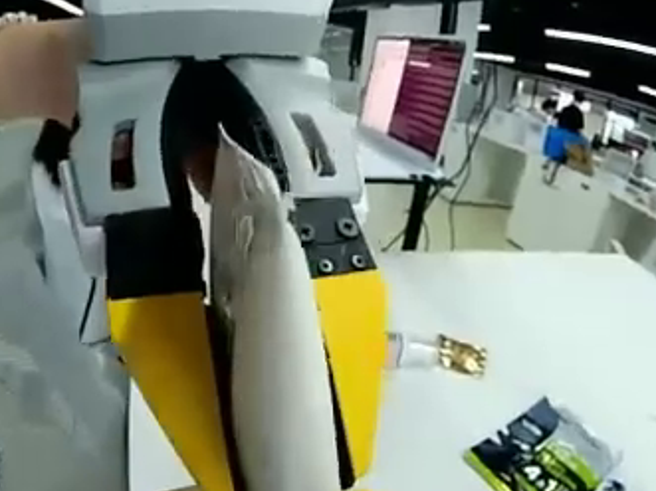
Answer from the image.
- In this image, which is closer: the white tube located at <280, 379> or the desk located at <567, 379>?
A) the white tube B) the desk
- A
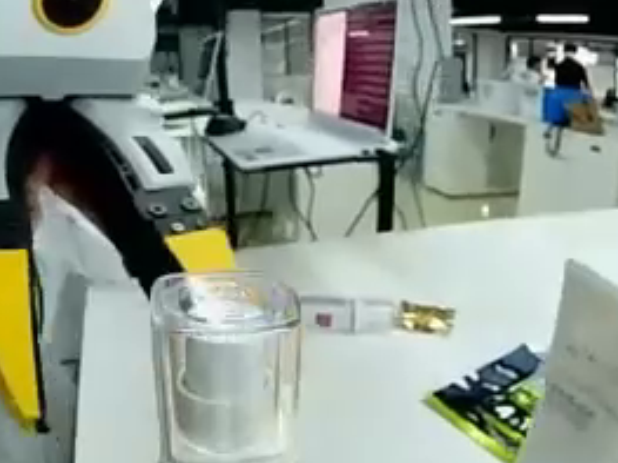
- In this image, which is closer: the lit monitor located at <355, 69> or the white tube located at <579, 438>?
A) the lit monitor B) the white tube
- B
